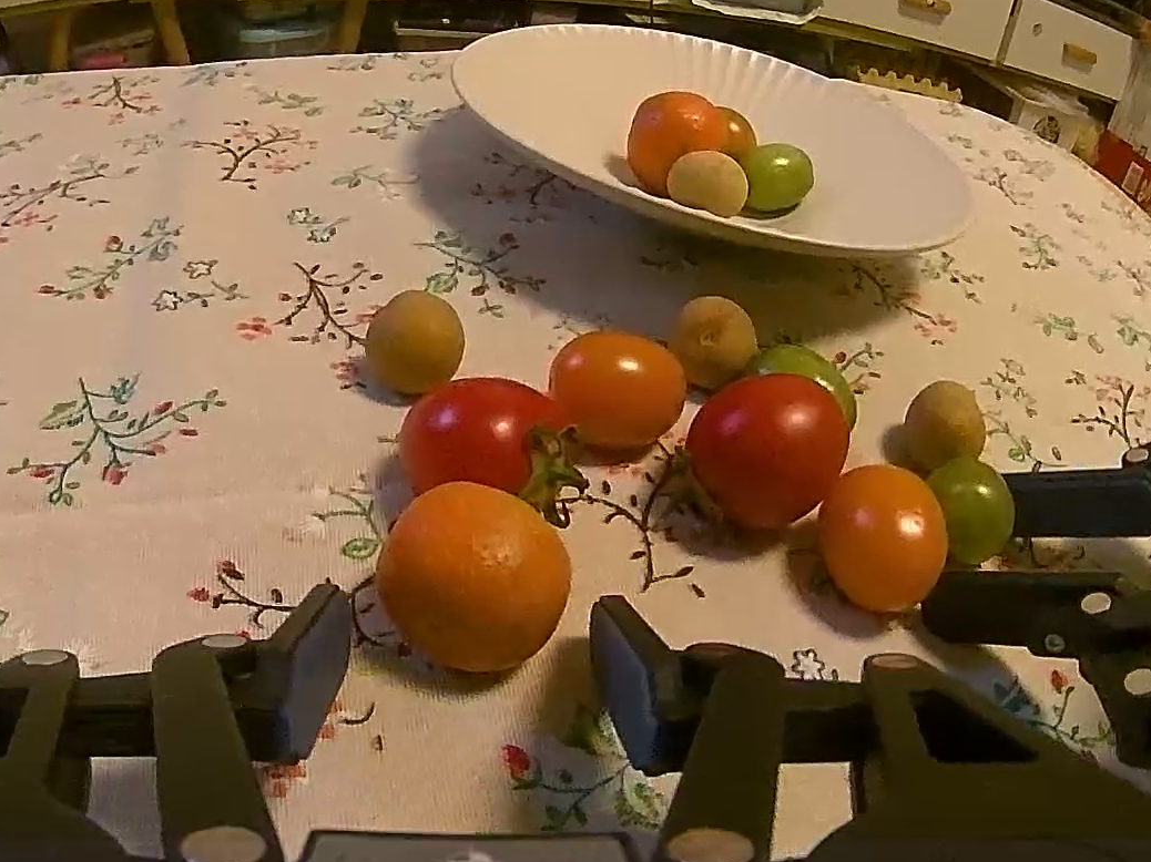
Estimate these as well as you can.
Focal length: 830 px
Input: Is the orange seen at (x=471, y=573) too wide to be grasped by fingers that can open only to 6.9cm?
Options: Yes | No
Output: No
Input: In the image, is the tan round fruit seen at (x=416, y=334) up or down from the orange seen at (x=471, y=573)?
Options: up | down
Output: up
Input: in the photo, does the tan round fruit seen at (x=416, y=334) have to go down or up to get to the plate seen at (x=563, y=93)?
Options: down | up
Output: up
